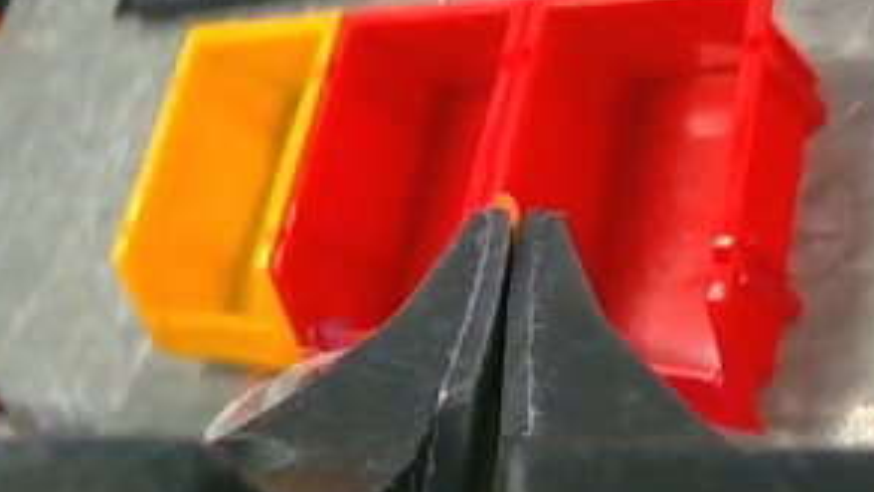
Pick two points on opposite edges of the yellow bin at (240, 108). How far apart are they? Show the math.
Physical size: about 18.3 cm
Opposite edges: (201, 358), (239, 26)
Apparent size = sqrt((239 - 201)^2 + (358 - 26)^2) = 334 px
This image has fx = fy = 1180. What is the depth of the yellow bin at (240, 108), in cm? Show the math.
Distance from the camera = focal length * physical size / apparent size = 1180 * 18.3 / 334 = 64.7 cm
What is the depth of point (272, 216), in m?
0.57
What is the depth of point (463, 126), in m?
0.64
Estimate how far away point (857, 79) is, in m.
0.53
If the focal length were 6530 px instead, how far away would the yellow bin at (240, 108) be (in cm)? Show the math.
Distance from the camera = focal length * physical size / apparent size = 6530 * 18.3 / 334 = 357.8 cm
